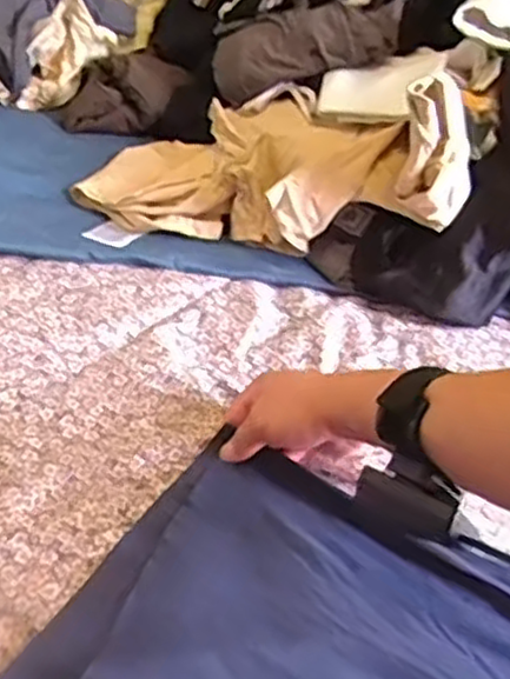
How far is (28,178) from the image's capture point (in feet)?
2.681

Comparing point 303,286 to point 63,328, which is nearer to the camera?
point 63,328

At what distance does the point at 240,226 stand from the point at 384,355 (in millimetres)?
187

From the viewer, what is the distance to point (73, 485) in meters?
0.572

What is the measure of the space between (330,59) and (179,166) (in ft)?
0.633

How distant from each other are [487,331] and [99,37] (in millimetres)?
561

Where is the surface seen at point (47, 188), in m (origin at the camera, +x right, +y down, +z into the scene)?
(-0.217, -0.157, 0.818)

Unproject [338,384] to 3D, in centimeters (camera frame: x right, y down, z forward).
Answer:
(5.5, 2.8, 56.5)

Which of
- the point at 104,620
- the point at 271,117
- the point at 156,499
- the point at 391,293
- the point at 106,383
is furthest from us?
the point at 271,117

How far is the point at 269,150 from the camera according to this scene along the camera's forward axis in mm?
782

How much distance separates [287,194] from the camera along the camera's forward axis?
0.731 m

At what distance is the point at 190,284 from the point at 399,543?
11.76 inches

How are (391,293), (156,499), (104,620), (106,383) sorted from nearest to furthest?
(104,620) < (156,499) < (106,383) < (391,293)

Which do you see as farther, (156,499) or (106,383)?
(106,383)

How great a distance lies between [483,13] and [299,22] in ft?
0.600

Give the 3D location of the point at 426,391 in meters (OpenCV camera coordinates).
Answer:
(0.102, 0.029, 0.512)

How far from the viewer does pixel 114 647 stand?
0.490 m

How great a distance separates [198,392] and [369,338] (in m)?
0.170

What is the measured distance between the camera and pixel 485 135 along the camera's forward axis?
0.751 metres

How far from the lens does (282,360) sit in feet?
2.323

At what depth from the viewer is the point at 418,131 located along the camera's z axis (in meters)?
0.661

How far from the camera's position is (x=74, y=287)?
73.2 centimetres
